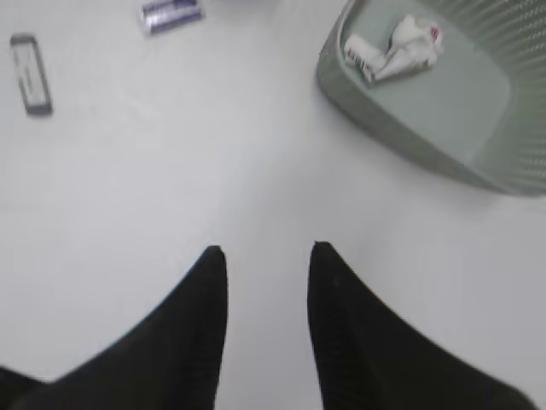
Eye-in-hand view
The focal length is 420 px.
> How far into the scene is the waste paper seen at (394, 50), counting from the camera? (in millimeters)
About 352 millimetres.
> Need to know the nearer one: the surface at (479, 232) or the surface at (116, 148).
The surface at (116, 148).
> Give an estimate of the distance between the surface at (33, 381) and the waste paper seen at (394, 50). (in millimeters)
About 395 millimetres.
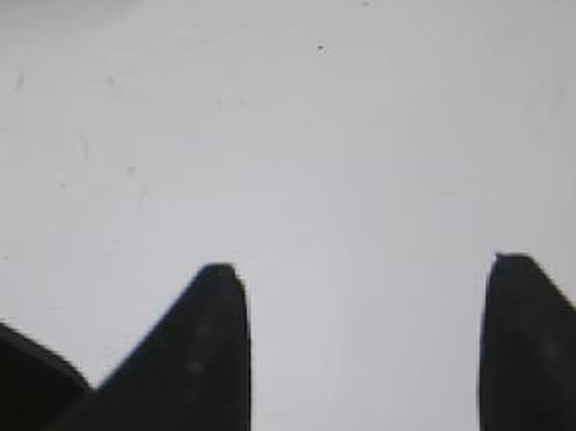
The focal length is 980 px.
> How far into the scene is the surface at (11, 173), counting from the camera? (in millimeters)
About 409 millimetres.
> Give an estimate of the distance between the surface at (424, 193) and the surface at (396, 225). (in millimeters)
About 20 millimetres.
